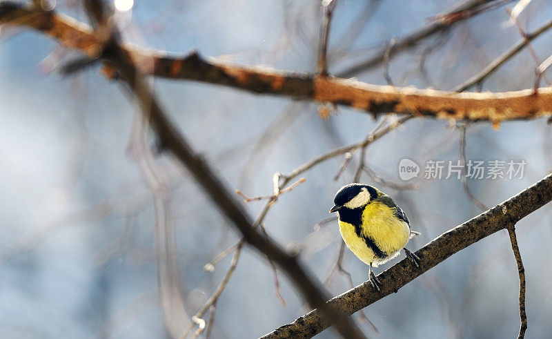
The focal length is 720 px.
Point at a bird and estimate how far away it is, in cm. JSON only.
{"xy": [372, 226], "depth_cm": 53.6}
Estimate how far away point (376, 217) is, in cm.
53.9
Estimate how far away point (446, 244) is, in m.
0.465
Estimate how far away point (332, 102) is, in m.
0.599
